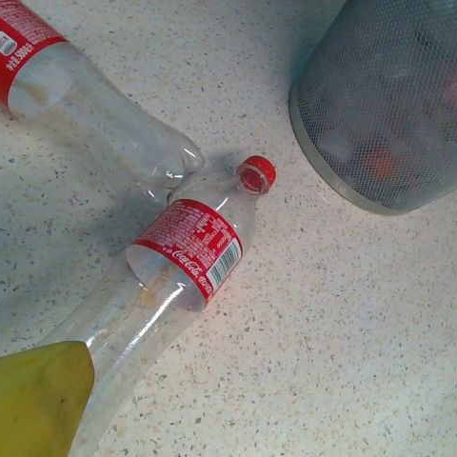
To slip past the bottle seen at (18, 59) without contact, should the gripper travel along the left or right part of the frame?
Answer: Right.
Turned upside down, would this picture show the bottle seen at (18, 59) on the gripper's right?
Answer: Yes.
